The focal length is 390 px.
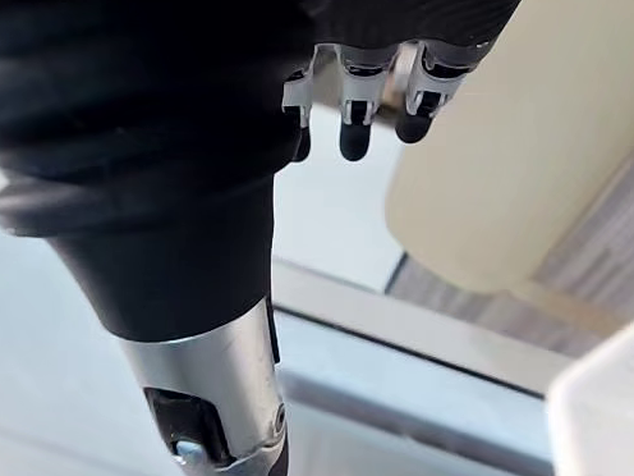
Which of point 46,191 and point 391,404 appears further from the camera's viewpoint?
point 391,404

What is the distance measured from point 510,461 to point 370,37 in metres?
0.620

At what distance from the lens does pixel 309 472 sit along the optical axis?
47.1 centimetres

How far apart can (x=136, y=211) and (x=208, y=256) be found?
0.013 metres

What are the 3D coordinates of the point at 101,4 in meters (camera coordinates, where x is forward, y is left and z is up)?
(0.041, 0.024, 0.026)

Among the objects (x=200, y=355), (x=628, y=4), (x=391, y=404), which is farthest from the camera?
(x=391, y=404)

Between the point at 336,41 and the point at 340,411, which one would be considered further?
the point at 340,411

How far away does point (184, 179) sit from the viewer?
5.2 centimetres

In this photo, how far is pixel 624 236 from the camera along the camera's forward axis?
1.026 m

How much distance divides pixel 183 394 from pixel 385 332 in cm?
51.7

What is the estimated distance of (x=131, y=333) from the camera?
0.212 feet

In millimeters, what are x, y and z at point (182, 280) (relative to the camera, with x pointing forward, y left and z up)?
(60, 21, -7)

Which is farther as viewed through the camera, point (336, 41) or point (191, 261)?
point (336, 41)

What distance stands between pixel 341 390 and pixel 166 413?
0.514 m

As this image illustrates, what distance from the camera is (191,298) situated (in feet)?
0.204

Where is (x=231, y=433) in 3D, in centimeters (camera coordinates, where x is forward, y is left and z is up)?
(8.0, 1.8, -4.1)

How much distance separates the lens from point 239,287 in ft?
0.223

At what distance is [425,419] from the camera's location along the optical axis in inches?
21.26

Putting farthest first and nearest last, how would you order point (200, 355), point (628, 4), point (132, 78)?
point (628, 4) > point (200, 355) > point (132, 78)

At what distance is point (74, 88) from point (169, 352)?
44 millimetres

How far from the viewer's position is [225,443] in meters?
0.079

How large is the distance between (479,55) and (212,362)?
0.366 feet

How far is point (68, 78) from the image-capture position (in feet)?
0.146
